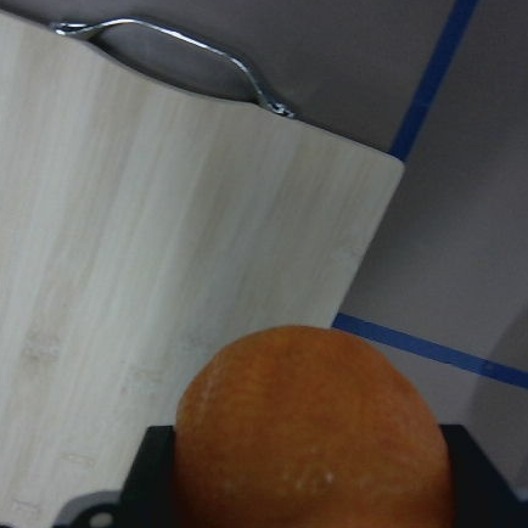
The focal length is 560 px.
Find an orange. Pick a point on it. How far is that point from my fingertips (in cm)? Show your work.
Where the fingertips would meet: pixel (301, 452), depth ≈ 16.0 cm
Orange: pixel (307, 442), depth ≈ 12.9 cm
Forward = object depth - fingertip depth = 12.9 - 16.0 = -3.1 cm
Right of the fingertips ≈ -0.1 cm
Down from the fingertips ≈ -1.4 cm
Distance = √(forward² + right² + down²) = √((-3.1)² + (-0.1)² + (-1.4)²) = 3.4 cm
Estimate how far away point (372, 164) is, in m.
0.274
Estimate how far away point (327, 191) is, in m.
0.278
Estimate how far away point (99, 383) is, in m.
0.307
